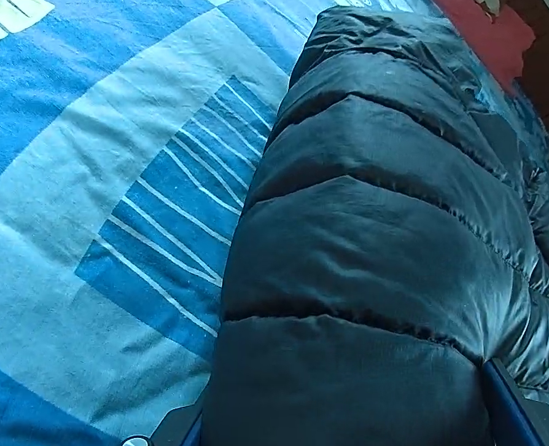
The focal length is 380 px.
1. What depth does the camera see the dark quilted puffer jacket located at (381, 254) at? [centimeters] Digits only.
9.5
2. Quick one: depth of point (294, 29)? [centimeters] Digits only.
28.5
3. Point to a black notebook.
not found
